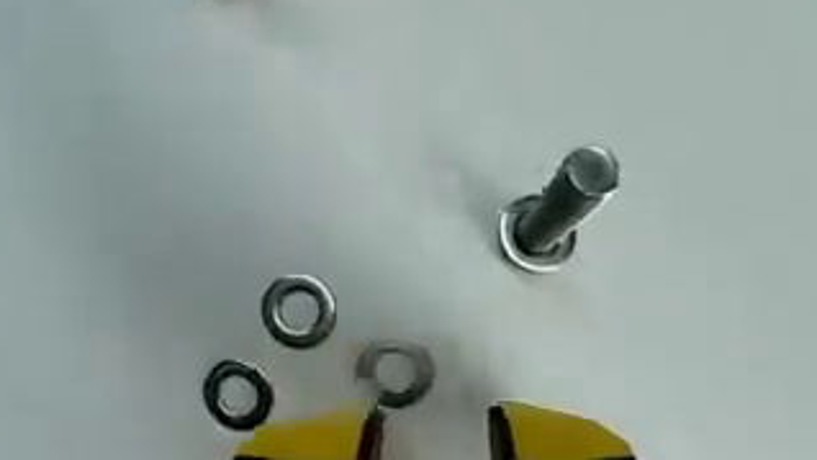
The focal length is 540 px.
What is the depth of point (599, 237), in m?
0.14
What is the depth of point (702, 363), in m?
0.13
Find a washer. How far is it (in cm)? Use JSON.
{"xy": [294, 286], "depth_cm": 13.6}
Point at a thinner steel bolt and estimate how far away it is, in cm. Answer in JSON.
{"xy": [535, 255], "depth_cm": 13.4}
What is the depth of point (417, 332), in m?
0.13
